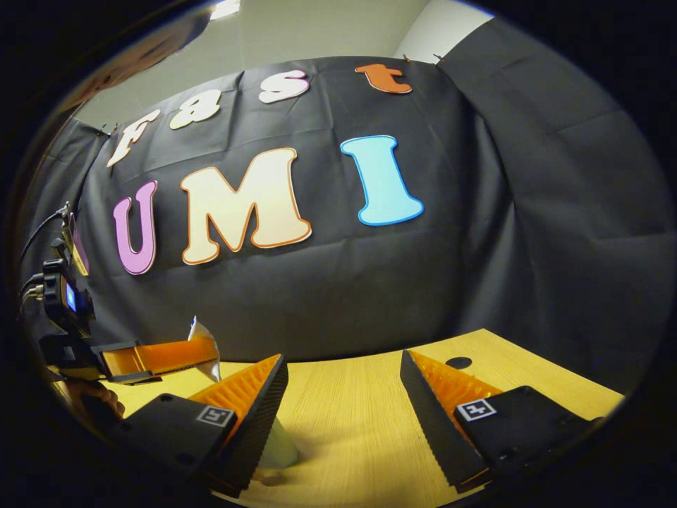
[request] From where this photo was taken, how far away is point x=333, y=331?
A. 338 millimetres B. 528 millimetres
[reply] B
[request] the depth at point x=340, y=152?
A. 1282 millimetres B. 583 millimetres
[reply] B
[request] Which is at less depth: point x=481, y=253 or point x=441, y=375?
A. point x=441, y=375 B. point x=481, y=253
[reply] A
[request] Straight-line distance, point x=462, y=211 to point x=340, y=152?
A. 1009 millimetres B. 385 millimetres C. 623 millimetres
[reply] B
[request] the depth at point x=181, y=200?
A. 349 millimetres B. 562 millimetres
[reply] B
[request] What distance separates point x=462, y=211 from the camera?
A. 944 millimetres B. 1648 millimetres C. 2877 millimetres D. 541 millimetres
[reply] D
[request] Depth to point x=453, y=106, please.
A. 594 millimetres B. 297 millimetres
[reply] A
